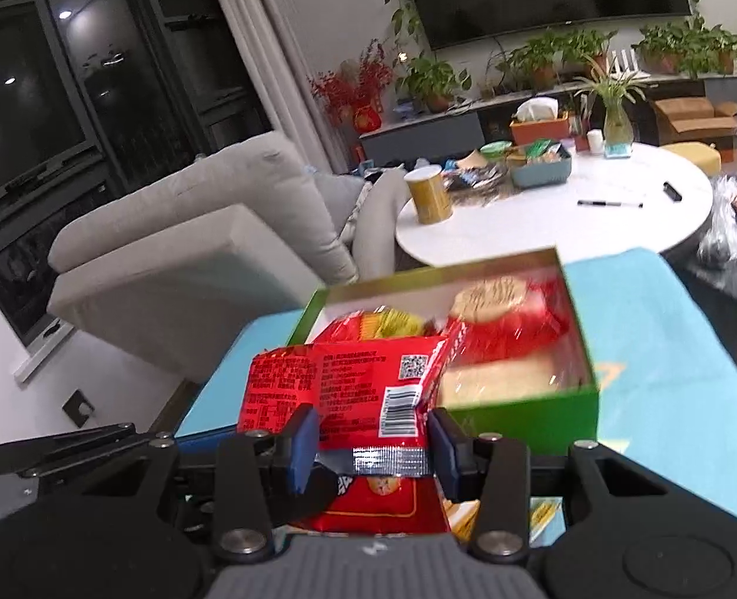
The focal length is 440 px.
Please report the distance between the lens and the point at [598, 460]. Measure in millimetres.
I'd estimate 78 millimetres.
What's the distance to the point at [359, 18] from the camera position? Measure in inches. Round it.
It's 85 inches away.
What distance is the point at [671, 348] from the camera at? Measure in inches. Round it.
Around 13 inches.
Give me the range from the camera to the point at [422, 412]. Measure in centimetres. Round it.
Its depth is about 14 centimetres.
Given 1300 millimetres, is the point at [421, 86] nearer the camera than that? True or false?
false
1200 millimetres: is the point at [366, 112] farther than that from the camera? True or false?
true
